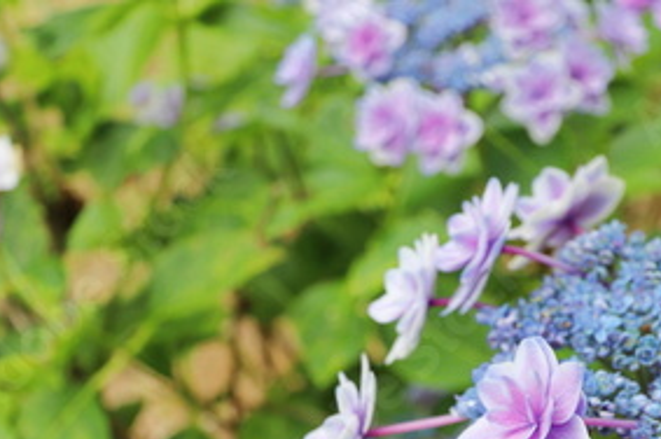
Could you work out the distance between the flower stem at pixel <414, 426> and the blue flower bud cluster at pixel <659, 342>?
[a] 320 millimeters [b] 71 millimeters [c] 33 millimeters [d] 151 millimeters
[b]
